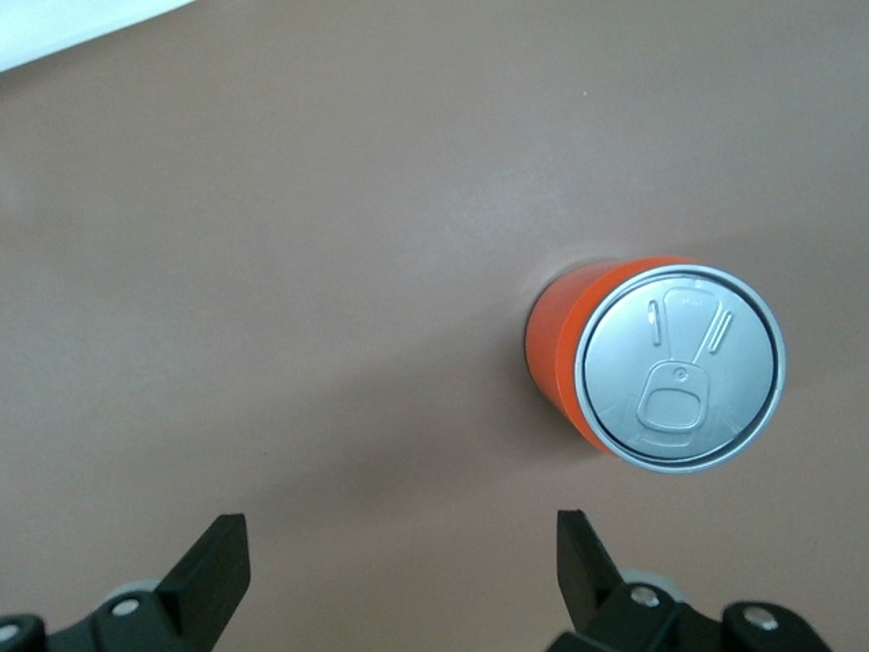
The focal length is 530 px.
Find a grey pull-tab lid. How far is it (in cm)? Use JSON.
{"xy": [680, 353], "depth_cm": 40.6}
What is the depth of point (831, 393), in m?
0.613
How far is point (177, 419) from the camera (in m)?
0.635
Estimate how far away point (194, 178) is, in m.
0.605
